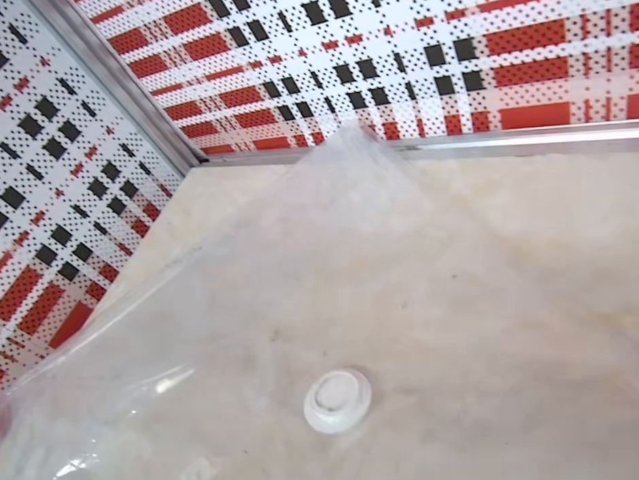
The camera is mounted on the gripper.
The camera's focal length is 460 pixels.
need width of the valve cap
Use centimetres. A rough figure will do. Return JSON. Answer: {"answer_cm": 6}
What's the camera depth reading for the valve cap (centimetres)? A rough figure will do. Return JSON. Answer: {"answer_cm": 37}
